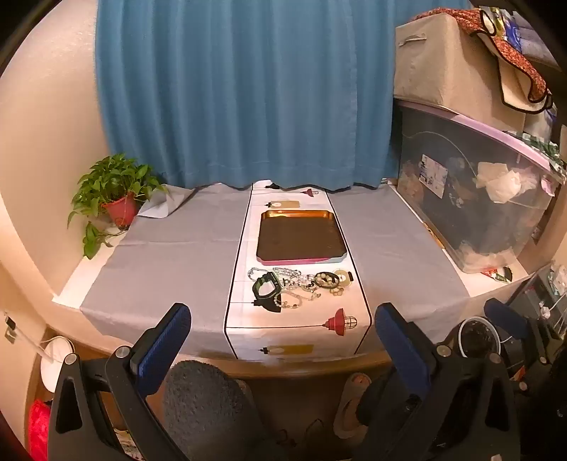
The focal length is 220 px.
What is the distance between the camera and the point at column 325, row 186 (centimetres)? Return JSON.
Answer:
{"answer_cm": 87.4}
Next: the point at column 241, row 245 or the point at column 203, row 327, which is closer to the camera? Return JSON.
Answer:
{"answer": "point at column 203, row 327"}
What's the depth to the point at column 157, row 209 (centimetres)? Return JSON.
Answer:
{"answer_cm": 79.5}
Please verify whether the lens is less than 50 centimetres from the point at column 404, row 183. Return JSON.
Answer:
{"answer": false}
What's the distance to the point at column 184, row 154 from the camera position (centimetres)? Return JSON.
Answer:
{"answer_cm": 79.4}
